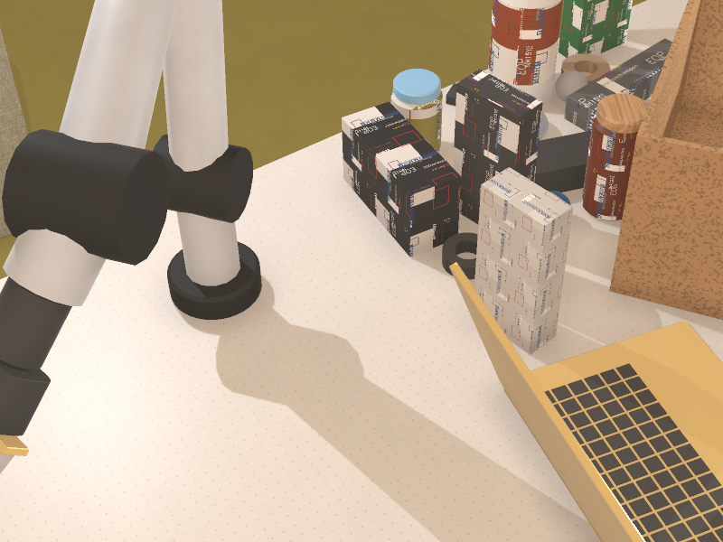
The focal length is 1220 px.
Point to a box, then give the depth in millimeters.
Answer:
(521, 256), 1225 millimeters

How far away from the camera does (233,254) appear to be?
132.4 centimetres

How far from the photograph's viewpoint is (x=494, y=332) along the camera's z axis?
105.2 cm

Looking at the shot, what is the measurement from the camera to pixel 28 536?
114.7 cm

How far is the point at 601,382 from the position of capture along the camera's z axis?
4.117ft

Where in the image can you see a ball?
(569, 83)

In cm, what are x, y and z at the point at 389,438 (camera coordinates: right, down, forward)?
(2.9, 16.8, 122.3)

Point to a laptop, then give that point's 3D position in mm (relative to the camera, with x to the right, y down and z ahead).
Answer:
(624,427), at (262, 156, 1212)

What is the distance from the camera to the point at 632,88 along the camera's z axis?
158.5cm

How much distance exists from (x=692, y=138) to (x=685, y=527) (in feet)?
1.992

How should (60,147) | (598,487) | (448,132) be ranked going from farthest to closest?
(448,132), (598,487), (60,147)

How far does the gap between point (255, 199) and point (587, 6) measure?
0.526m

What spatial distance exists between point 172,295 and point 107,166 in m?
0.562

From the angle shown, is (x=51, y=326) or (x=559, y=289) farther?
(x=559, y=289)

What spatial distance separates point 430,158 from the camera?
1.392 meters

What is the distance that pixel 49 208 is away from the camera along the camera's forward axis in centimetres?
80.6

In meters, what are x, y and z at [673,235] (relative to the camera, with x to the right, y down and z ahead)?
(0.329, -0.038, 1.281)

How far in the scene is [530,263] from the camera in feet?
3.999

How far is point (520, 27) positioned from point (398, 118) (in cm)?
21.5

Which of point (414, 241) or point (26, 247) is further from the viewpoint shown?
point (414, 241)
